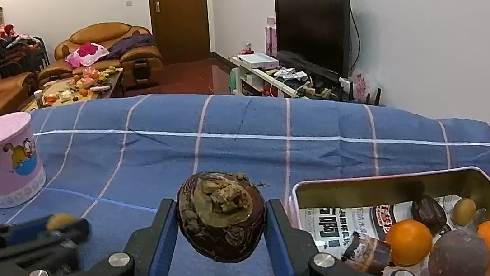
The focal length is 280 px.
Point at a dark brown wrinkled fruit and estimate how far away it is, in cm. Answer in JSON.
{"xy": [221, 216], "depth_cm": 10.3}
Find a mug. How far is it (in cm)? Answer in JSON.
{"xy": [10, 161], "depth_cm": 23.3}
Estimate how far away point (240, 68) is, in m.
2.297
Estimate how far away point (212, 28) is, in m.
4.199
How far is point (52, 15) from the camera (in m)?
3.322
